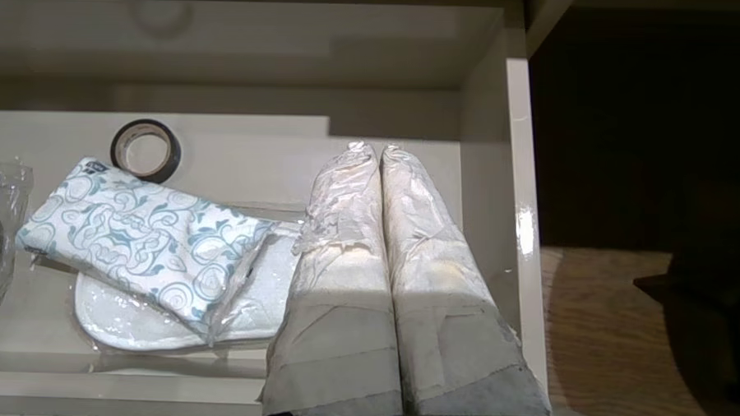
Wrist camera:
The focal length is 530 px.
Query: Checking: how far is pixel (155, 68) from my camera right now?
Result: Maybe 49.0 centimetres.
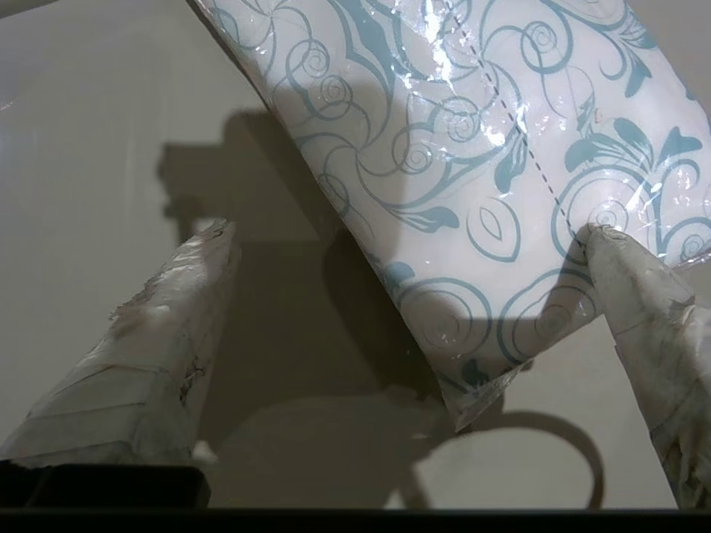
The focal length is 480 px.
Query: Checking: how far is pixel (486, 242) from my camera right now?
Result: Maybe 12.4 centimetres.
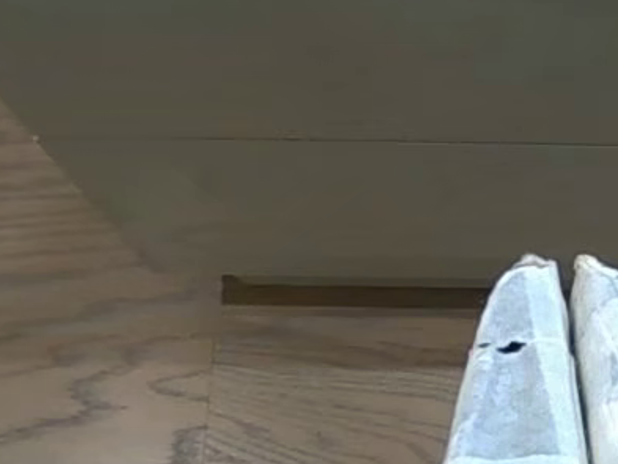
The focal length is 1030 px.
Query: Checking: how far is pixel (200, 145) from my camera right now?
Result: Maybe 67.0 centimetres.
